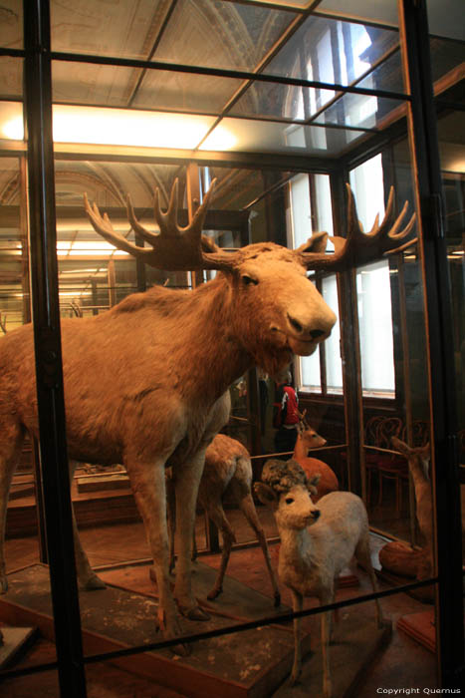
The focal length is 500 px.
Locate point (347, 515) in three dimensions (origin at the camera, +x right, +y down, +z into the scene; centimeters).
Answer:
(43, 62, 189)

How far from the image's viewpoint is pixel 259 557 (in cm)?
188

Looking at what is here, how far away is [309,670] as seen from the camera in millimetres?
1646

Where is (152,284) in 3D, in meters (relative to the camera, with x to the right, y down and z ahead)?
(-0.27, -0.22, 1.72)

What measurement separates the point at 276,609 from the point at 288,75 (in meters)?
1.88

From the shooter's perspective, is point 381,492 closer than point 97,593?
No

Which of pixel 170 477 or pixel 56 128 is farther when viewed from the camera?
pixel 170 477

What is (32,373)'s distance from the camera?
1647 millimetres

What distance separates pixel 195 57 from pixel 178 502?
61.2 inches

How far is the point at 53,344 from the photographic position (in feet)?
4.69

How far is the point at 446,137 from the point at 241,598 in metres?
2.02

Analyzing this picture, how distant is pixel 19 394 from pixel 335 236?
4.08ft

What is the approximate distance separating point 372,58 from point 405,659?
7.31 ft

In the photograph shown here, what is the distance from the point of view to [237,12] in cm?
175

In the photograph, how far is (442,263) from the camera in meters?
1.91

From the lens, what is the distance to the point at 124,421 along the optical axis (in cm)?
169

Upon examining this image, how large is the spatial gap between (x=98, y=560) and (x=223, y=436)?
2.06 feet

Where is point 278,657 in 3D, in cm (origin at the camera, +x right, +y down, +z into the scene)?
(15, 100, 163)

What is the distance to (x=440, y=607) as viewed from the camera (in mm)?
1861

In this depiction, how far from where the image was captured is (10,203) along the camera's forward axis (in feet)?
5.08
